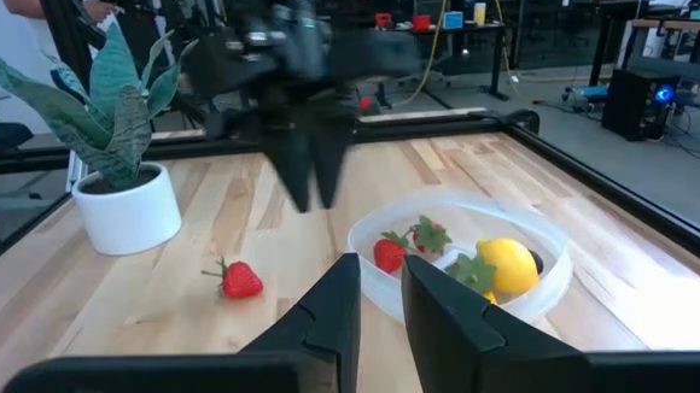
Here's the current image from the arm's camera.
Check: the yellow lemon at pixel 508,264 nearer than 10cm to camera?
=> no
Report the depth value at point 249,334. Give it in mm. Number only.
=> 316
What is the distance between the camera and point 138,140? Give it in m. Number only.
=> 0.415
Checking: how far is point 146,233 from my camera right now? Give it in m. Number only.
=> 0.433
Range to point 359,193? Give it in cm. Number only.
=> 53.6
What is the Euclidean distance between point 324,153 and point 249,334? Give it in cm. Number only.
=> 15.9
